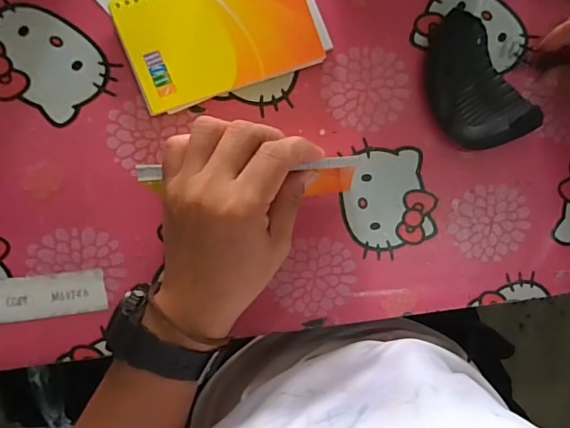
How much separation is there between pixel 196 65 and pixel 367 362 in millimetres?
246

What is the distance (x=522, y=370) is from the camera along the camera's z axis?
3.840 ft

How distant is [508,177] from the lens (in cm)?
36.1

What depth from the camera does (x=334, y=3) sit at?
37.4cm

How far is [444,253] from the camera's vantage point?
0.362m

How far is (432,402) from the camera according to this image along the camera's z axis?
238 mm

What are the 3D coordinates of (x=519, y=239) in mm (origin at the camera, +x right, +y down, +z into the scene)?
(196, 21, 358)

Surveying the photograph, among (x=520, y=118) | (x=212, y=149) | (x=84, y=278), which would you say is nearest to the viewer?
(x=212, y=149)

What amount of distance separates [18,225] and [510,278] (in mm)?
379

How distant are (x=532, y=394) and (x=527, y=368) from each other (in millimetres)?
73

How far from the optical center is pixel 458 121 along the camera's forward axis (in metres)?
0.346

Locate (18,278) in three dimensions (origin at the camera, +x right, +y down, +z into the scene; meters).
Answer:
(-0.189, 0.052, 0.377)

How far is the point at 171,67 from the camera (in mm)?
366

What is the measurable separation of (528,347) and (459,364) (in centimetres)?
99.0

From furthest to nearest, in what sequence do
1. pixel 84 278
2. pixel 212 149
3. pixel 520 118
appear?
pixel 84 278
pixel 520 118
pixel 212 149

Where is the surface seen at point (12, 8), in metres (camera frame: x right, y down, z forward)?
(-0.183, -0.138, 0.386)

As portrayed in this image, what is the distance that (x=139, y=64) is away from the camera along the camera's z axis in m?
0.367

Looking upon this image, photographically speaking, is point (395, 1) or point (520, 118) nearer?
point (520, 118)

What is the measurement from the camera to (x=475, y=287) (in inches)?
14.13

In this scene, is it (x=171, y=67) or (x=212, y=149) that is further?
(x=171, y=67)

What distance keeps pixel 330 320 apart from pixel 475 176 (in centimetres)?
16.6

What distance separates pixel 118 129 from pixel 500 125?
28.4 centimetres
